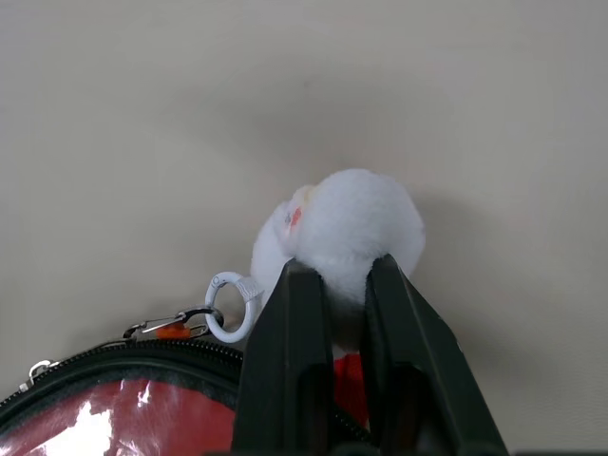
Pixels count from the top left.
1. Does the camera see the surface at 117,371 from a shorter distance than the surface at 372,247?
No.
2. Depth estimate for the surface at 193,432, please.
About 118 millimetres.
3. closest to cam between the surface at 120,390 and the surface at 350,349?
The surface at 350,349.
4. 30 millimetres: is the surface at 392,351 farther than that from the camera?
Yes.
